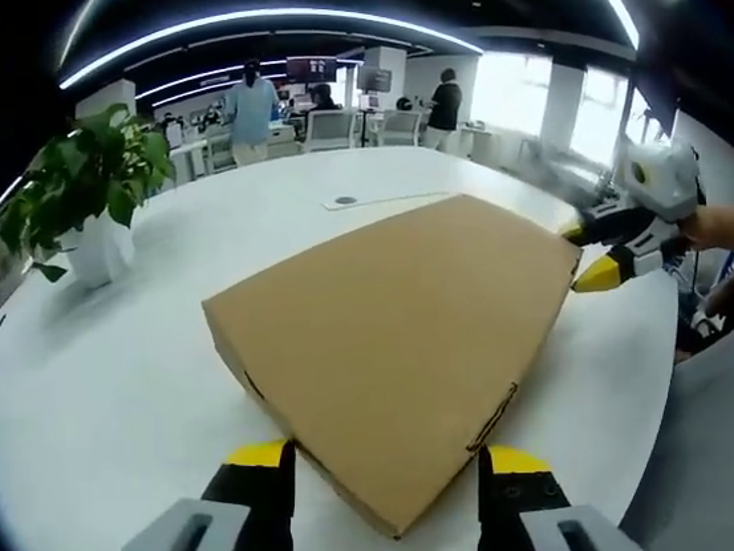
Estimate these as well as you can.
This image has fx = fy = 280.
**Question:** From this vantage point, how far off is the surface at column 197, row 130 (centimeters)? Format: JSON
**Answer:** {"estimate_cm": 385.7}

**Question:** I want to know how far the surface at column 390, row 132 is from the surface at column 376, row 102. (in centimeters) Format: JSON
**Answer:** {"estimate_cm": 74.1}

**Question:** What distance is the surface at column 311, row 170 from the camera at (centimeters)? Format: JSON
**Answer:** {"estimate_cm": 75.5}

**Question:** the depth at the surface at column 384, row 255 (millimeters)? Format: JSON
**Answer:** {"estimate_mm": 167}

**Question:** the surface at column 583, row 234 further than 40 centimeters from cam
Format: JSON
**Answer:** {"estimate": false}

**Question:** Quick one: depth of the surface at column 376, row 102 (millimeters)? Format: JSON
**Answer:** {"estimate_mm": 3233}

